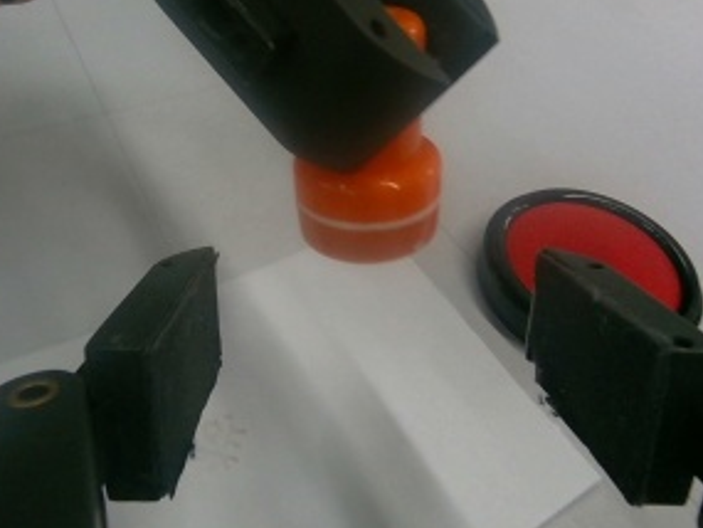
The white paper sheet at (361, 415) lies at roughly 6 inches from the camera.
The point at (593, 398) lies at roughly 3 inches from the camera.
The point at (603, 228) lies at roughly 7 inches from the camera.
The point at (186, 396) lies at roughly 3 inches from the camera.
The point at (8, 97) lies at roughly 9 inches from the camera.
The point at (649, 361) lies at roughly 3 inches from the camera.
